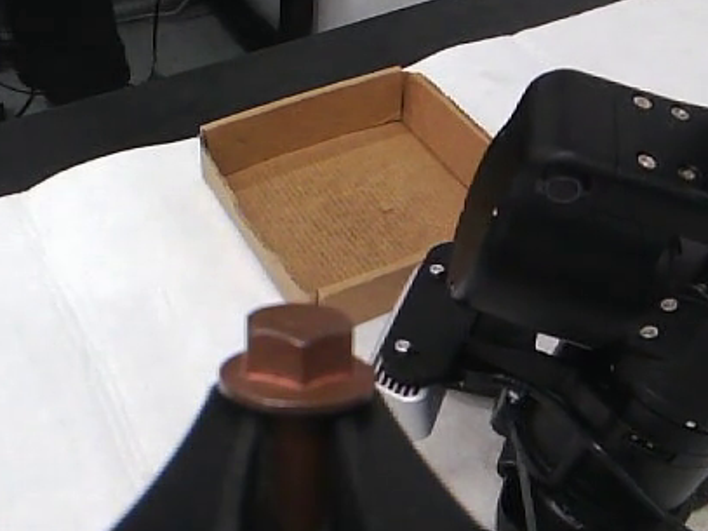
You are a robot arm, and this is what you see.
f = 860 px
Is the open cardboard box near (341, 199) farther from the camera than pixel (291, 65), or is it the other way around?
pixel (291, 65)

Is pixel (25, 500) or is pixel (253, 404) the farther one from the camera?
pixel (25, 500)

If I'm looking through this camera, how far away is the rusty bolt near (300, 349) in centimetres? Just the number.
10.5

Give the depth of pixel (260, 469) relative to the camera. [centimetres] Just the number.
10.4

Out of pixel (402, 232) and pixel (87, 491), which one is the farther away?
pixel (402, 232)

How far into the scene is pixel (505, 211), counting from the camera in centimetres? Just the number.
23.5

